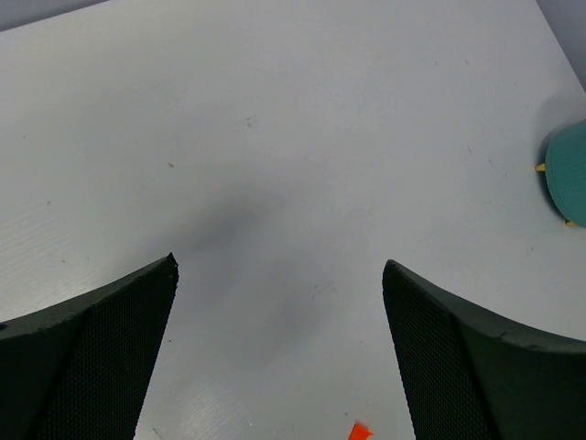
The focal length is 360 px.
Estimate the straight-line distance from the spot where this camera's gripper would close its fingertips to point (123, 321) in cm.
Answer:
6.4

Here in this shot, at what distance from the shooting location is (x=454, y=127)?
43.2cm

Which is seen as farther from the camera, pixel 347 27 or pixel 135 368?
pixel 347 27

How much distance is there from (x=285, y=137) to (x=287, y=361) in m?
0.20

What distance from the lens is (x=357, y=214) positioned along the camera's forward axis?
1.183 ft

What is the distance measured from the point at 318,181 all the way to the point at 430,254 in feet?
0.50

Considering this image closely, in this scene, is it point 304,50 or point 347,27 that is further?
point 347,27

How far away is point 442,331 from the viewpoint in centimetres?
8.9

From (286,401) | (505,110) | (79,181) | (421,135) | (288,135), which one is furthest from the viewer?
(505,110)

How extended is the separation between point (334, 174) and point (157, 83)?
18.1cm

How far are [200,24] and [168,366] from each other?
299 mm

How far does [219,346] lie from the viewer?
0.29 m

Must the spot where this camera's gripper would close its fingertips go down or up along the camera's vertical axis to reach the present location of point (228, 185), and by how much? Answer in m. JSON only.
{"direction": "up", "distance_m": 0.050}

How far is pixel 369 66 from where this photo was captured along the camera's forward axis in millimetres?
396

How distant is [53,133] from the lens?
270 mm

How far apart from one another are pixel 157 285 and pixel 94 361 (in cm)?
4.1

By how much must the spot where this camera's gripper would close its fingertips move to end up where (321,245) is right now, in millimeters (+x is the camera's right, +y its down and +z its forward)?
(34, 4, 192)

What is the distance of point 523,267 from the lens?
442 mm

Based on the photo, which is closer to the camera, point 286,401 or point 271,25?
point 286,401

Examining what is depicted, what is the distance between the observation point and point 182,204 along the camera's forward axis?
298mm

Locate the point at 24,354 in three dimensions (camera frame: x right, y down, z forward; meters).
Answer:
(-0.050, 0.025, 0.067)

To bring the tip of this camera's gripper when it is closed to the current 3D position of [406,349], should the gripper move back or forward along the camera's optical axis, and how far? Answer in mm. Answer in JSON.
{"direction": "back", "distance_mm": 34}

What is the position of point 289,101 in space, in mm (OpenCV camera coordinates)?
(-2, -119, 351)

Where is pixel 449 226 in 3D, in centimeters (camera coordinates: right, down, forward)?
(17.8, 0.5, 40.5)

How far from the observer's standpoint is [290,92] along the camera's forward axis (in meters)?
0.35

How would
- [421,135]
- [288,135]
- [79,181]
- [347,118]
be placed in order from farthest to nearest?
[421,135] → [347,118] → [288,135] → [79,181]

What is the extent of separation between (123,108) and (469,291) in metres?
0.40
